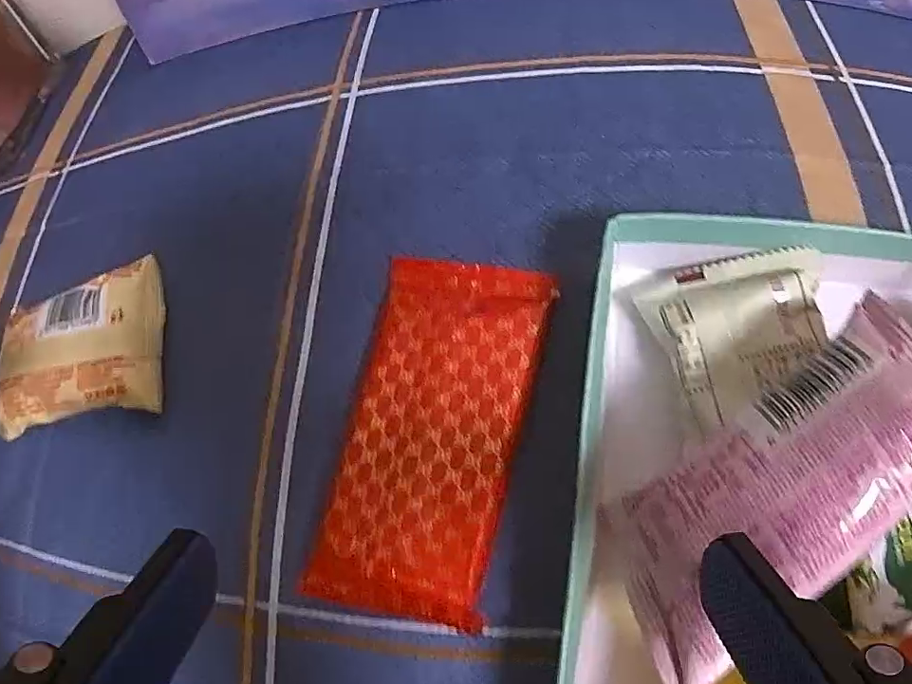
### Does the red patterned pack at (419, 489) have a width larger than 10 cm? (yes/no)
No.

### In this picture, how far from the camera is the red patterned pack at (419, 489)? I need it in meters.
0.172 m from the camera.

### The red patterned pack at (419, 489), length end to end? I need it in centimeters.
Probably 11.8 cm.

